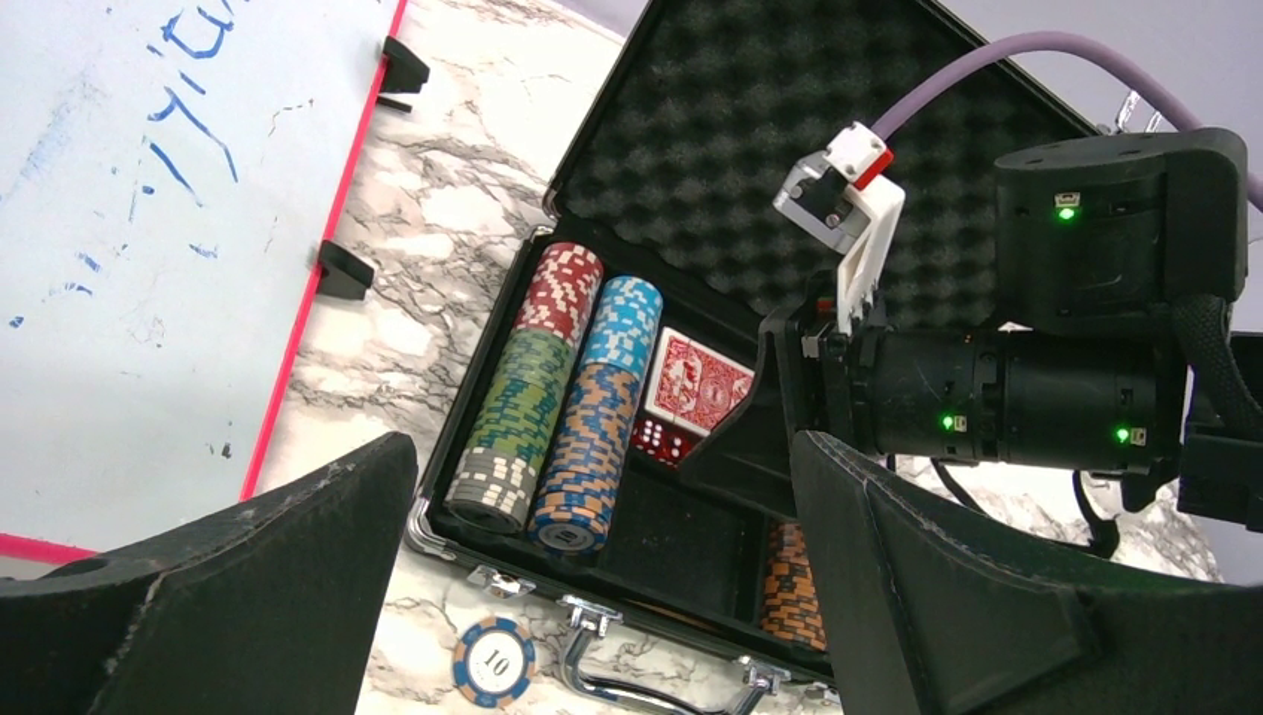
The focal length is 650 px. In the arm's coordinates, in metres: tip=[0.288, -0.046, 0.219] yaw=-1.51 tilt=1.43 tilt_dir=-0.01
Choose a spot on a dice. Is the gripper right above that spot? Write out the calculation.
Dice: pixel (665, 440)
Where the gripper would land: (420, 605)
Offset right in the picture ≈ 0.120 m
Offset up in the picture ≈ 0.100 m
Picture right, in the arm's axes = (cos(yaw), sin(yaw)) = (cos(-1.51), sin(-1.51)) = (0.061, -0.998)
Picture up, in the arm's axes = (-sin(yaw), cos(yaw)) = (0.998, 0.061)
Move = offset right × picture right + offset up × picture up = 0.120 × (0.061, -0.998) + 0.100 × (0.998, 0.061) = (0.107, -0.114) m
Goal = tip + move = (0.288, -0.046) + (0.107, -0.114) = (0.395, -0.160) m
Distance to move = √(0.107² + (-0.114)²) = 0.156 m
Lined up (within 0.02 m)? 0.156 ≥ 0.02, so no
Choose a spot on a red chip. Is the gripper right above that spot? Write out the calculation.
Red chip: pixel (563, 286)
Where the gripper would land: (420, 605)
Offset right in the picture ≈ 0.042 m
Offset up in the picture ≈ 0.170 m
Picture right, in the arm's axes = (cos(yaw), sin(yaw)) = (cos(-1.51), sin(-1.51)) = (0.061, -0.998)
Picture up, in the arm's axes = (-sin(yaw), cos(yaw)) = (0.998, 0.061)
Move = offset right × picture right + offset up × picture up = 0.042 × (0.061, -0.998) + 0.170 × (0.998, 0.061) = (0.172, -0.032) m
Goal = tip + move = (0.288, -0.046) + (0.172, -0.032) = (0.460, -0.078) m
Distance to move = √(0.172² + (-0.032)²) = 0.175 m
Lined up (within 0.02 m)? 0.175 ≥ 0.02, so no
